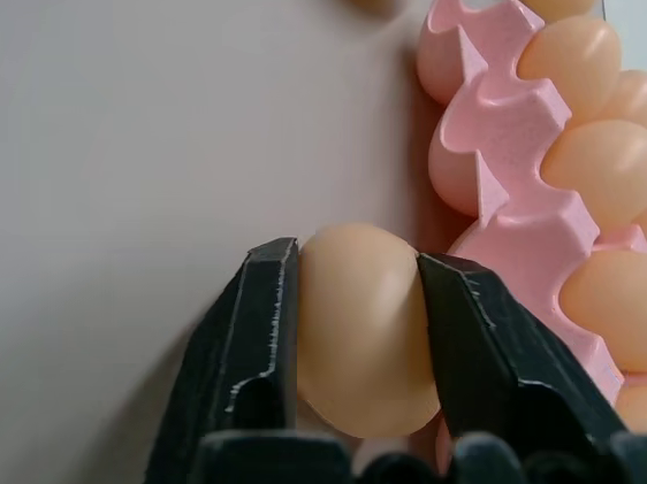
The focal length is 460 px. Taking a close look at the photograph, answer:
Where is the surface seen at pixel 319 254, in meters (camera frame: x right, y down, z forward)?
(-0.001, 0.003, 0.093)

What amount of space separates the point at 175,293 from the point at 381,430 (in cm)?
5.1

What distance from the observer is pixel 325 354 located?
0.086 metres

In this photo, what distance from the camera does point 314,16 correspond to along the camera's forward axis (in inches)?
5.76

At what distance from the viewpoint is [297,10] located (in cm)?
14.3

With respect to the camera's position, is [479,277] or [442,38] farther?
[442,38]

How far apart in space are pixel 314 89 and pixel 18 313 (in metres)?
0.097

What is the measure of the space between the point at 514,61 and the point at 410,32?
41 millimetres

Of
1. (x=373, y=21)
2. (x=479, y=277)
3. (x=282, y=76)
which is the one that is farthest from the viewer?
(x=373, y=21)

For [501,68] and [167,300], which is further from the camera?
[501,68]

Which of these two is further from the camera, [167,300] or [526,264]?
[526,264]

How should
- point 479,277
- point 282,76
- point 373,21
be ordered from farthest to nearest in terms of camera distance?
1. point 373,21
2. point 282,76
3. point 479,277

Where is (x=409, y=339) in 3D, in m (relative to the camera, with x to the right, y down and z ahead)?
(0.016, 0.019, 0.087)

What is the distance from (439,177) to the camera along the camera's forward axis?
0.143m

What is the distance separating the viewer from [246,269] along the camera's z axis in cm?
7.8

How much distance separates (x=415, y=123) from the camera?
0.163 metres

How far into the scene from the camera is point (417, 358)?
0.088m

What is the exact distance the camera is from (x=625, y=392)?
5.20 inches

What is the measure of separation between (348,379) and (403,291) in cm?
2.0

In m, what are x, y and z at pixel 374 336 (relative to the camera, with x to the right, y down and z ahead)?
(0.010, 0.017, 0.085)

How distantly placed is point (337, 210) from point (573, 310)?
0.255 feet

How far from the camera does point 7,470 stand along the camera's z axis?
0.075 meters

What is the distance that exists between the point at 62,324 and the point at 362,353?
55mm
